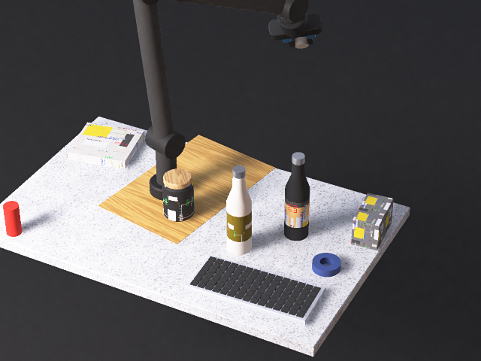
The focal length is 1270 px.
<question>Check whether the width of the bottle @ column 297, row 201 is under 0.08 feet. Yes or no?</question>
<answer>no</answer>
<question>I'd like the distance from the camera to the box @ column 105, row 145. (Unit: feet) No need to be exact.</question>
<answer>11 feet</answer>
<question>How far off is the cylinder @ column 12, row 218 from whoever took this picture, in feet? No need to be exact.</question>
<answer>10 feet</answer>
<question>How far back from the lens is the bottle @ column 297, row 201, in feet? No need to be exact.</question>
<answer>10 feet</answer>
